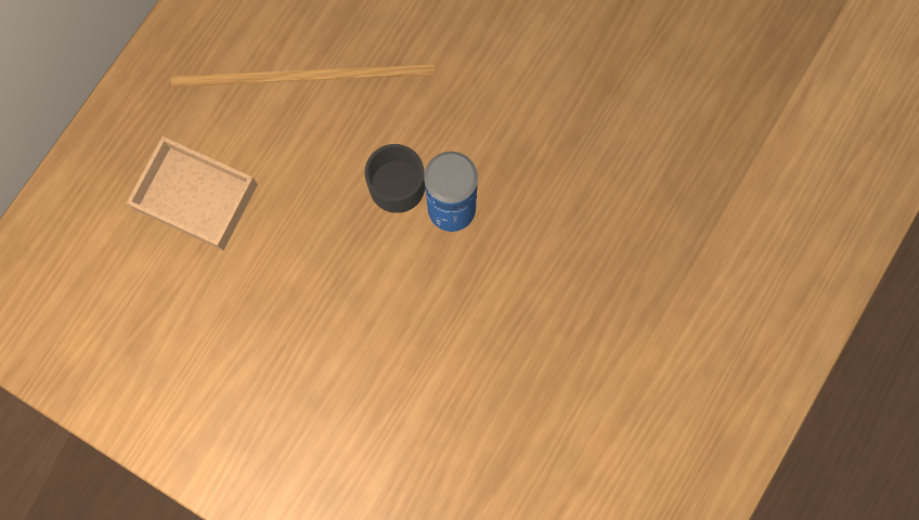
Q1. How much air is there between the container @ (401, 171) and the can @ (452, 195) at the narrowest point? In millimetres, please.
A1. ~8 mm.

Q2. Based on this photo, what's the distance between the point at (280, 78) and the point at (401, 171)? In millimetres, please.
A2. ~176 mm.

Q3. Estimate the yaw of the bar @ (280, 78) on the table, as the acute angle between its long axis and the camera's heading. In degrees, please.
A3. ~87 deg.

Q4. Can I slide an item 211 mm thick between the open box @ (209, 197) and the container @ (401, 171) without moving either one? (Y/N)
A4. N.

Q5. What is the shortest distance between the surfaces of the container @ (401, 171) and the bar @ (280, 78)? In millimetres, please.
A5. ~97 mm.

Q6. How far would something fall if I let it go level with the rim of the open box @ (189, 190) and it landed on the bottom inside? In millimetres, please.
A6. ~25 mm.

